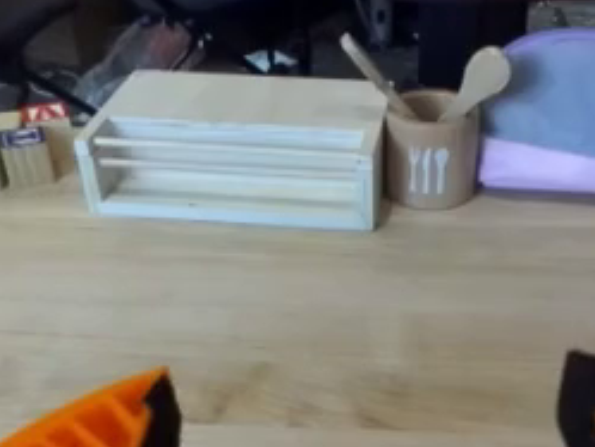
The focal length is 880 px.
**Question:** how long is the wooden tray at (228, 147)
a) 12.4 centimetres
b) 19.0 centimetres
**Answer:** b

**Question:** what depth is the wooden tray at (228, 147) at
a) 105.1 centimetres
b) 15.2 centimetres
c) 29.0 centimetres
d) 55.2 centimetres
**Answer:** d

